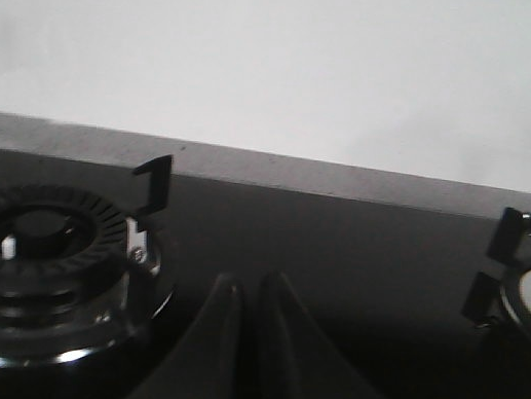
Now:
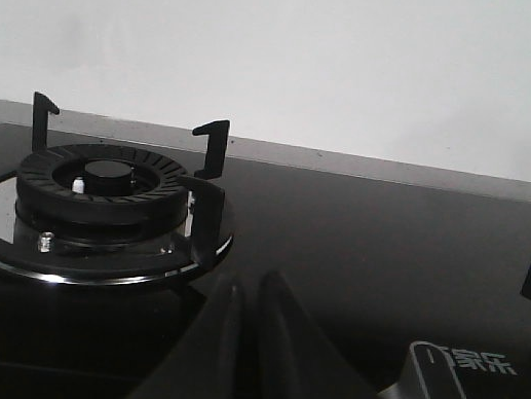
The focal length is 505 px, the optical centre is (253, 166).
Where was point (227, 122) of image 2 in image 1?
[169, 157]
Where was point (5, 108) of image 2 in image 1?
out of view
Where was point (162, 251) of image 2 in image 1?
[98, 319]
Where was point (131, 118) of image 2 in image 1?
[76, 122]
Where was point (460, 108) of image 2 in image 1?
[412, 114]
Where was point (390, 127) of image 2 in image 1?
[344, 132]
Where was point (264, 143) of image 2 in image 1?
[216, 149]
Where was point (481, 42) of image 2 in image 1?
[435, 50]
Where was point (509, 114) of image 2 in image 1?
[460, 120]
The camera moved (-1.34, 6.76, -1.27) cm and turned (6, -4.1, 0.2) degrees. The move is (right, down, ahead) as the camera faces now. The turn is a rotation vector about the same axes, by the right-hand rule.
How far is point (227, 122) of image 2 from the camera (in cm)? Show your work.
Same point in image 1: (169, 157)
Lens distortion: small
Without the rotation = (169, 157) rotated by (-6, 4.1, -0.2) degrees = (206, 210)
Shift in y = 210 - 122 = 88 px
Pixels from centre = 210 - 166 = 44 px
Depth = (focal length * move down - pixels from centre * move ahead) / shift = (505 * 6.76 - 44 * (-1.27)) / 88 = (3413.8 - (-55.88)) / 88 = 3469.68 / 88 = 39.4 cm
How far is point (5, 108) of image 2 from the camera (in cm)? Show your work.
Same point in image 1: out of view, so can't triangulate
Estimated depth: about 56.0 cm
